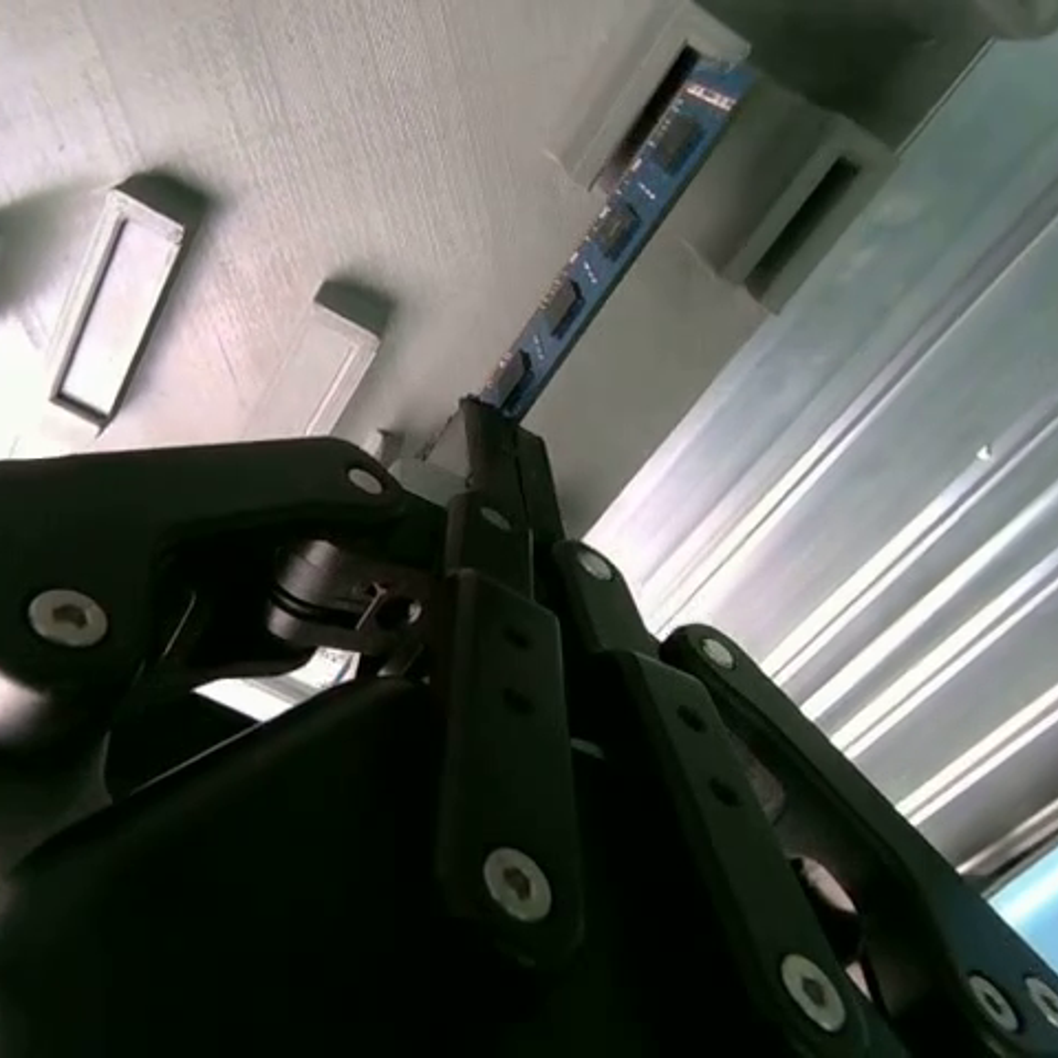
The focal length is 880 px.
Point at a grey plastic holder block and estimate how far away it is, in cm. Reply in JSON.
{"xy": [148, 221], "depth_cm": 18.2}
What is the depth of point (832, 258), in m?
0.196
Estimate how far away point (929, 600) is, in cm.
24.3
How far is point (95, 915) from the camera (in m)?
0.057
